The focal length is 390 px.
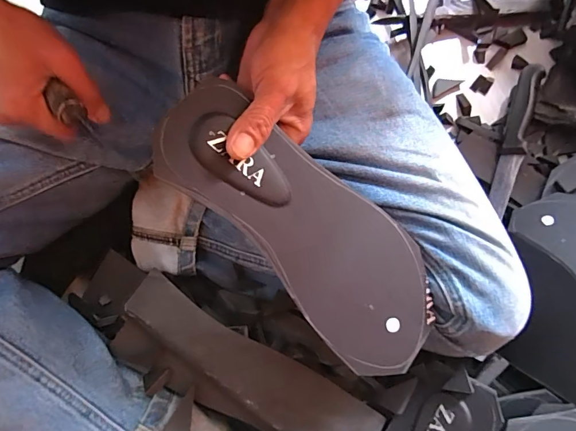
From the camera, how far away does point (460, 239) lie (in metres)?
0.31

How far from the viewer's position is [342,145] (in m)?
0.35

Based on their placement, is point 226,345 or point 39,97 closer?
point 39,97

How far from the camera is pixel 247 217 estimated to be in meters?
0.27

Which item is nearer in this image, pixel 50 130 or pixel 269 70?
pixel 269 70

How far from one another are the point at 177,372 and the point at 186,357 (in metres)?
0.02

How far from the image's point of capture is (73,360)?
13.35 inches

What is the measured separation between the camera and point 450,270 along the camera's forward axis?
309mm

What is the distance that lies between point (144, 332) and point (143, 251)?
0.08 meters

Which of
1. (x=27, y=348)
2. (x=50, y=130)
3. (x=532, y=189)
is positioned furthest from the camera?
(x=532, y=189)

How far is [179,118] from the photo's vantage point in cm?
25.4

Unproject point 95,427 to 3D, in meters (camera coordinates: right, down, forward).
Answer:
(-0.160, 0.176, 0.327)

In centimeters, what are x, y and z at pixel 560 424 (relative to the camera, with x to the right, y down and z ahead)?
(21.2, 16.3, 30.5)

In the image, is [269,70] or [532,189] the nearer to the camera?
[269,70]

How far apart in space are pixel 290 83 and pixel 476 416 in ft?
0.99

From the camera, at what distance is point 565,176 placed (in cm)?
43.7

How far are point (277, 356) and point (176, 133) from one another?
22.1cm

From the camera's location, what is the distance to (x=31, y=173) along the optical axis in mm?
334

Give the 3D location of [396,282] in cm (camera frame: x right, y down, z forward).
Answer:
(8.5, 5.3, 30.6)

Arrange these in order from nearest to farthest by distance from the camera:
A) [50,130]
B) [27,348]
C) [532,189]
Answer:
[50,130]
[27,348]
[532,189]

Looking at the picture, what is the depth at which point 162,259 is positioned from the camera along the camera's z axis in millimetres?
397

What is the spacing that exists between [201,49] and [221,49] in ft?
0.06

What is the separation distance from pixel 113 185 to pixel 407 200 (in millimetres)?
277
